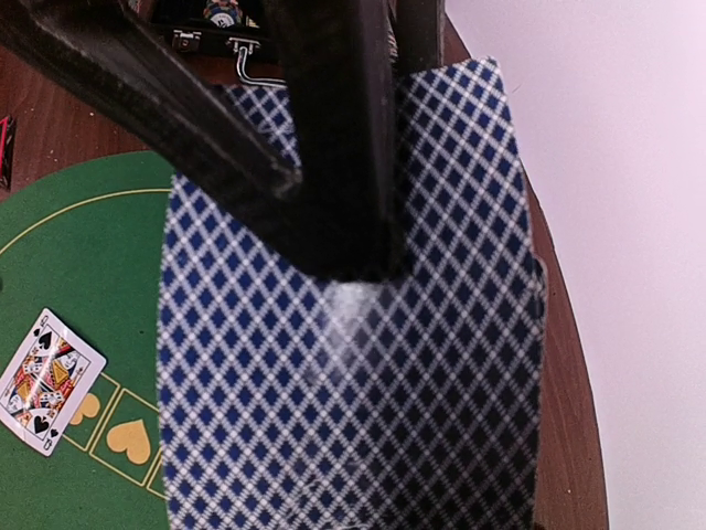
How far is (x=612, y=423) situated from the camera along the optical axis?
0.41 metres

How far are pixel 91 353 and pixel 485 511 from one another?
251 mm

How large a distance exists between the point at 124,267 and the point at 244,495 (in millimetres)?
236

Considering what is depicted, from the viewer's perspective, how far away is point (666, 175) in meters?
0.34

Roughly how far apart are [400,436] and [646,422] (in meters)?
0.53

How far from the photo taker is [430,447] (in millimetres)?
53

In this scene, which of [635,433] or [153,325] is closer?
[153,325]

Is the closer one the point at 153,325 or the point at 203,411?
the point at 203,411

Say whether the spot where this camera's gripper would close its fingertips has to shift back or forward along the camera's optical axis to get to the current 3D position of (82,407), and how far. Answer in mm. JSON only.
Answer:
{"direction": "forward", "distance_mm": 98}

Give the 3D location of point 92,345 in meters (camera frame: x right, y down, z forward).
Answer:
(-0.180, 0.056, 0.206)

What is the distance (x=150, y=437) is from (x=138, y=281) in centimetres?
10.9

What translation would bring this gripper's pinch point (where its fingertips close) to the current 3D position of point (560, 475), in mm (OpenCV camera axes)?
(249, 209, 272)

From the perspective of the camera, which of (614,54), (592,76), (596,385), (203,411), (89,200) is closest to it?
(203,411)

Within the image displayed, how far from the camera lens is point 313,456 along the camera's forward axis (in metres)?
0.05

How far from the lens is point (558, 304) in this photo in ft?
1.47

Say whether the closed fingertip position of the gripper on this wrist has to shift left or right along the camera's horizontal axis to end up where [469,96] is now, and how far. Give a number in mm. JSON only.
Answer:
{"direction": "right", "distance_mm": 17}

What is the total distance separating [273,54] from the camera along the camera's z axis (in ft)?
1.10

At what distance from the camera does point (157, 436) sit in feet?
0.68

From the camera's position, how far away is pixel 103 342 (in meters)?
0.21

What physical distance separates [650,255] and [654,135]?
0.15 m

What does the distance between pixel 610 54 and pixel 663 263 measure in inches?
10.95

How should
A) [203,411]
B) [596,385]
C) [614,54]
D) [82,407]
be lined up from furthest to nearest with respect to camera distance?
[596,385] > [614,54] > [82,407] > [203,411]

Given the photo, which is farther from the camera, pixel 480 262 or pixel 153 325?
pixel 153 325

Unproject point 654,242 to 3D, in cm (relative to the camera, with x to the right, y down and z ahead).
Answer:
(36.5, -2.4, 36.0)

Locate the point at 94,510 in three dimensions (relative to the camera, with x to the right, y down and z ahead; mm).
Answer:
(-177, 167, 168)

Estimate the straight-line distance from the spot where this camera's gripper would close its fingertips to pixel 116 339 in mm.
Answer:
207

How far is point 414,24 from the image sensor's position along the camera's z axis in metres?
0.08
